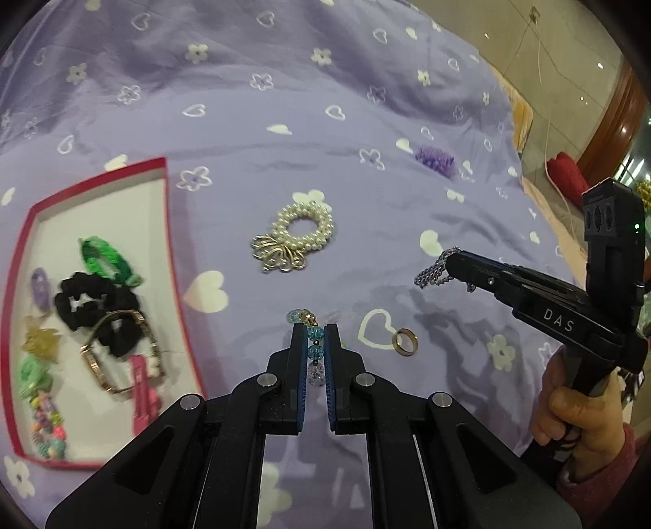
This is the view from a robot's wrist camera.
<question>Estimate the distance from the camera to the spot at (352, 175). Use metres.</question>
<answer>It's about 0.306m away.</answer>
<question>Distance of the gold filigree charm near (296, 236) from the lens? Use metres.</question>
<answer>About 0.234m.</answer>
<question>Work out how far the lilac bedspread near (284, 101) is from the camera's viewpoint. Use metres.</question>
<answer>The camera is 0.364m from the lilac bedspread near (284, 101).</answer>
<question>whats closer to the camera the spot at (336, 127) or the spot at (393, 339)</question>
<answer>The spot at (393, 339), by the look of it.</answer>
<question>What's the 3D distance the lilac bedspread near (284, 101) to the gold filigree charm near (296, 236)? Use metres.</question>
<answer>That's roughly 0.290m.</answer>
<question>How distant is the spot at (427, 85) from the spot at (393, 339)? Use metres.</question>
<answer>The distance is about 0.575m.</answer>
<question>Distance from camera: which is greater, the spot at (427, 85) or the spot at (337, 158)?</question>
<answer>Probably the spot at (427, 85).</answer>
